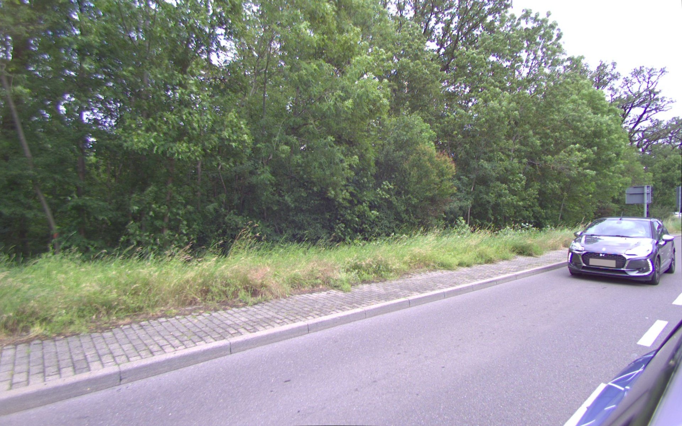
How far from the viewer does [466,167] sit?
21147 millimetres

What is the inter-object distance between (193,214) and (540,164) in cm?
2028

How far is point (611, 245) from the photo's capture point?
26.0 ft

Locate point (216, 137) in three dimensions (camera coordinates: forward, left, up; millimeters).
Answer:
(9248, 3145, 1813)

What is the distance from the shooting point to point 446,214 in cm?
1942

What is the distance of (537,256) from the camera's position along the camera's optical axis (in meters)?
11.3

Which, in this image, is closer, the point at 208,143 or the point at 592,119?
the point at 208,143

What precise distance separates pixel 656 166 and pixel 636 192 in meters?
22.8

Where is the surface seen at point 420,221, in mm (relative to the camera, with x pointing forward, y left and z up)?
(15927, -3786, -547)

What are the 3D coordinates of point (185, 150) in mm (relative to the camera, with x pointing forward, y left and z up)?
(8692, 3730, 1389)

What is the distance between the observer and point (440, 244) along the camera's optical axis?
31.9 ft

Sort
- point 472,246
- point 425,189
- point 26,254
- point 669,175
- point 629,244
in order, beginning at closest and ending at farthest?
point 629,244, point 472,246, point 26,254, point 425,189, point 669,175

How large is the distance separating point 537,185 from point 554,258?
12548mm

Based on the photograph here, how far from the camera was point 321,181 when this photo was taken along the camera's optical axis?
488 inches

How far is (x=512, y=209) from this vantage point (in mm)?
25502

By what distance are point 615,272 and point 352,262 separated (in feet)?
19.6

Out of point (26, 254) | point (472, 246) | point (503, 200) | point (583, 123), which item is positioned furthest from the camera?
point (583, 123)

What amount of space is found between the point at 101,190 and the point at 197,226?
4099mm

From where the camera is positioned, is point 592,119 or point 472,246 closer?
point 472,246

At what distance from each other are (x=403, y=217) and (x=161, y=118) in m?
10.3

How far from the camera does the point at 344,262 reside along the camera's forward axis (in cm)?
687

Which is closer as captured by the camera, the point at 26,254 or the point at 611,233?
the point at 611,233

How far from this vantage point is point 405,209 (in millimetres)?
16045
